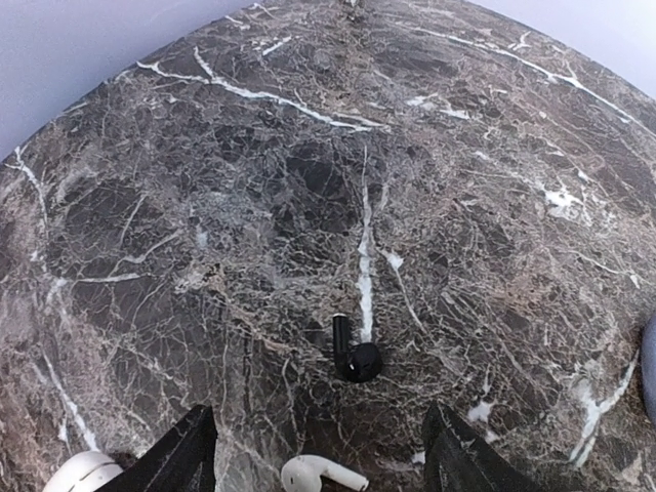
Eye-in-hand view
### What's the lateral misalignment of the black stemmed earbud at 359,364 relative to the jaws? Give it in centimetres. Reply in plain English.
I'd say 1.6 cm right.

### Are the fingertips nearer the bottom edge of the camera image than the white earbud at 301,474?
No.

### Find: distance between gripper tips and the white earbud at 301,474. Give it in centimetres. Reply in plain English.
Estimated at 4.2 cm.

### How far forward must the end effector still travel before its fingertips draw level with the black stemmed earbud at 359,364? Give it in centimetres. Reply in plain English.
Still 3.9 cm.

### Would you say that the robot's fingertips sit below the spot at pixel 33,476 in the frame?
No.

